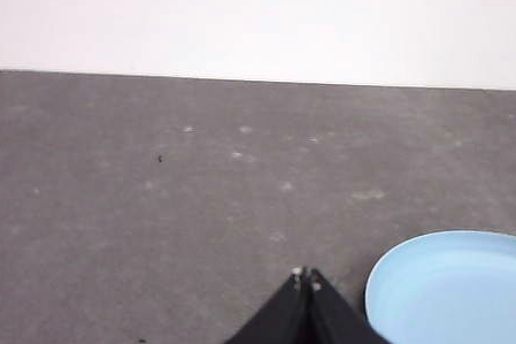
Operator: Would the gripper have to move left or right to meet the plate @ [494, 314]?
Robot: Right, judging by the image.
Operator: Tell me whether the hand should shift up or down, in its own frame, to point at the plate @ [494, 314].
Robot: The gripper should go down.
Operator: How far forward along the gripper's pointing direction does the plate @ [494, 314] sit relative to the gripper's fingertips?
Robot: About 180 mm, forward only.
